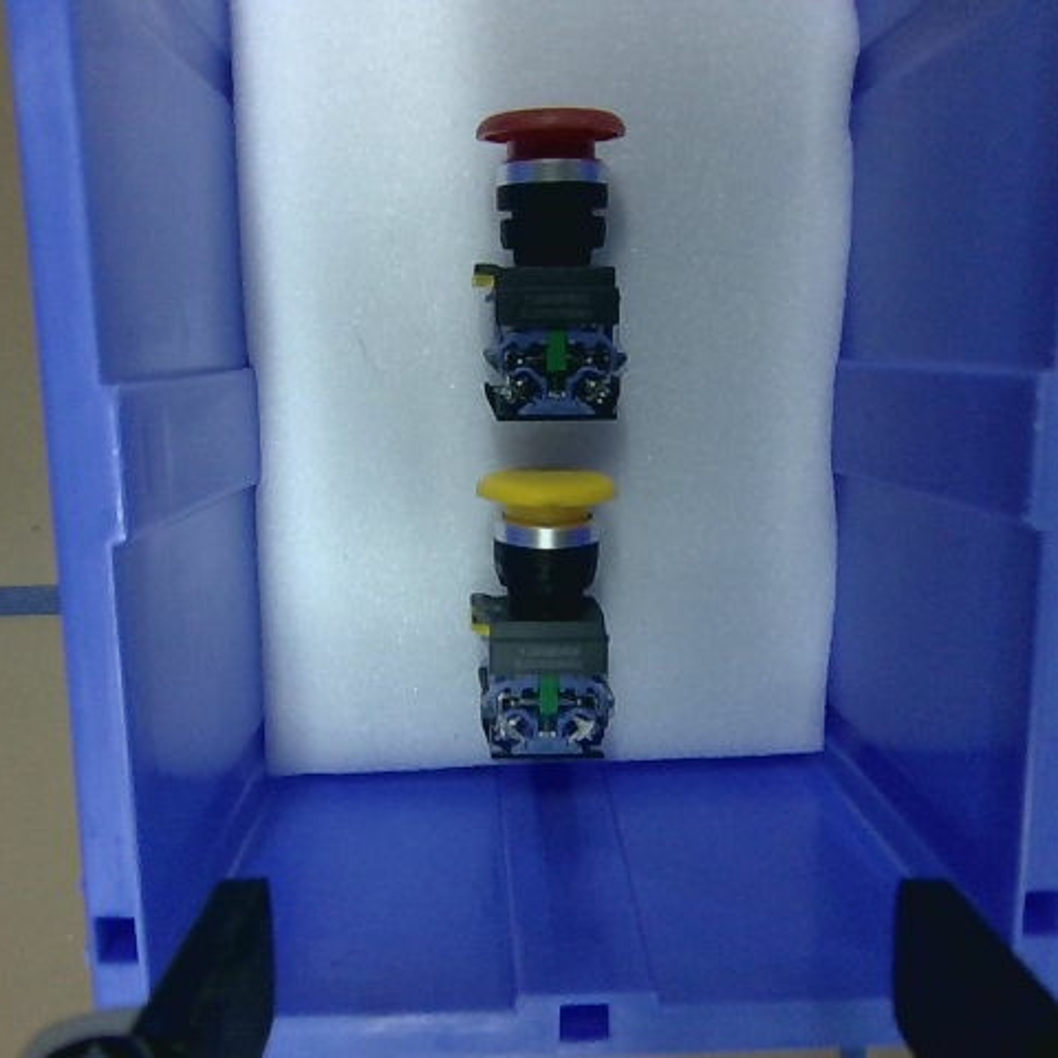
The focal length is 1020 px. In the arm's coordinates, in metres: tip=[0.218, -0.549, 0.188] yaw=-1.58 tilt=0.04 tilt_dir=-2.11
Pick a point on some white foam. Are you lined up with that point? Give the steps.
White foam: pixel (362, 93)
Where the gripper would land: (546, 685)
Error right in the image ≈ -0.046 m
Error up in the image ≈ 0.162 m
Image right, in the arm's axes = (cos(yaw), sin(yaw)) = (cos(-1.58), sin(-1.58)) = (-0.009, -1.000)
Image up, in the arm's axes = (-sin(yaw), cos(yaw)) = (1.000, -0.009)
Move = error right * image right + error up * image up = -0.046 * (-0.009, -1.000) + 0.162 * (1.000, -0.009) = (0.162, 0.045) m
New position = tip + move = (0.218, -0.549) + (0.162, 0.045) = (0.380, -0.504) m
Length of the move = sqrt(0.162^2 + 0.045^2) = 0.168 m
Lined up (within 0.02 m)? 0.168 >= 0.02, so no
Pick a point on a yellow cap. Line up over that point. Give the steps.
Yellow cap: pixel (538, 497)
Where the gripper would land: (546, 685)
Error right in the image ≈ -0.001 m
Error up in the image ≈ 0.052 m
Image right, in the arm's axes = (cos(yaw), sin(yaw)) = (cos(-1.58), sin(-1.58)) = (-0.009, -1.000)
Image up, in the arm's axes = (-sin(yaw), cos(yaw)) = (1.000, -0.009)
Move = error right * image right + error up * image up = -0.001 * (-0.009, -1.000) + 0.052 * (1.000, -0.009) = (0.052, 0.001) m
New position = tip + move = (0.218, -0.549) + (0.052, 0.001) = (0.270, -0.548) m
Length of the move = sqrt(0.052^2 + 0.001^2) = 0.052 m
Already lined up (within 0.02 m)? 0.052 >= 0.02, so no
